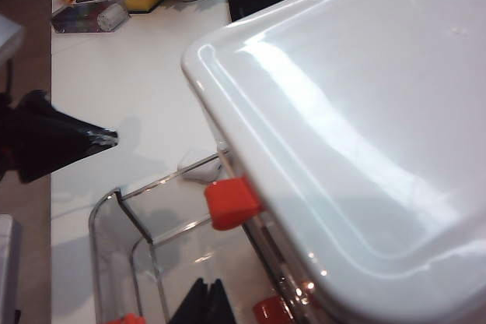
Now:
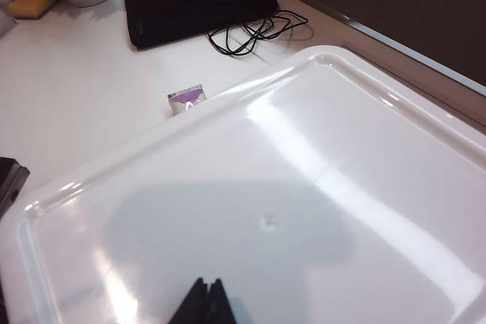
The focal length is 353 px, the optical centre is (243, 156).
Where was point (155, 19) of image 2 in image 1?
[256, 4]
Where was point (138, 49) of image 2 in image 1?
hidden
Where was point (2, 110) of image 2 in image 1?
[118, 84]
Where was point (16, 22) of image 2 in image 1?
[130, 16]
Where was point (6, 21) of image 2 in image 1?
[122, 14]
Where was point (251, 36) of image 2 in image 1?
hidden
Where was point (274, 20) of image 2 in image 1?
hidden
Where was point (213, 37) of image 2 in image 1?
hidden
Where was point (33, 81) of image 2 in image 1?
[144, 61]
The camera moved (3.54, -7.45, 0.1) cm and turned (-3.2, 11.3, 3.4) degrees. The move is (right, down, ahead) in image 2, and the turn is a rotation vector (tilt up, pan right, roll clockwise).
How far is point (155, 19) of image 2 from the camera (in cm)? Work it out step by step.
Same point in image 1: (256, 4)
Lens distortion: small
With the camera's turn undone = (256, 4) rotated by (3.2, -11.3, -3.4) degrees = (175, -21)
Shift in y = -21 - 19 = -40 px
Pixels from centre = -21 - 156 = -177 px
Depth = (focal length * move down - pixels from centre * move ahead) / shift = (353 * (-7.45) - (-177) * 0.1) / (-40) = (-2629.85 - (-17.7)) / (-40) = -2612.15 / (-40) = 65.3 cm
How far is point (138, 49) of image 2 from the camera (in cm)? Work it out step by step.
Same point in image 1: hidden, so can't triangulate
Estimated depth ≈ 64.8 cm
